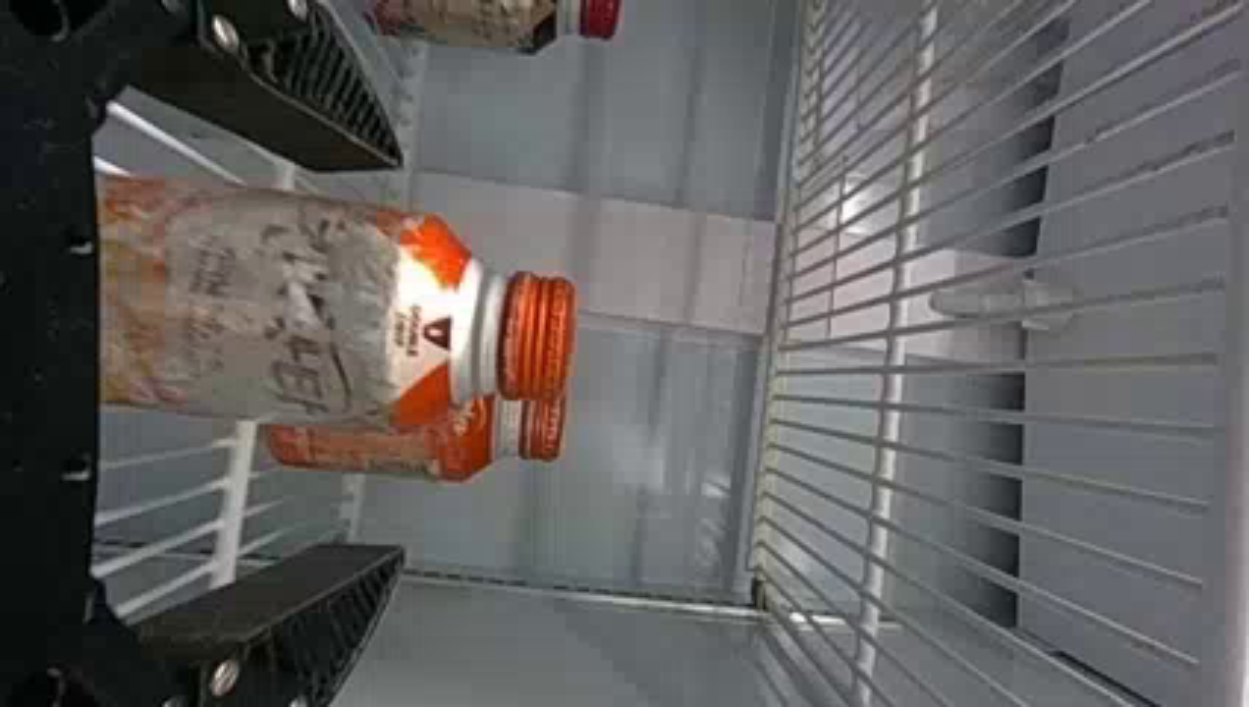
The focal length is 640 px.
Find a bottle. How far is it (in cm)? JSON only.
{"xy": [304, 310], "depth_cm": 15.7}
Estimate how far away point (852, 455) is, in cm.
47.6
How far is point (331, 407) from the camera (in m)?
0.166
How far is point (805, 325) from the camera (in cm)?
43.5
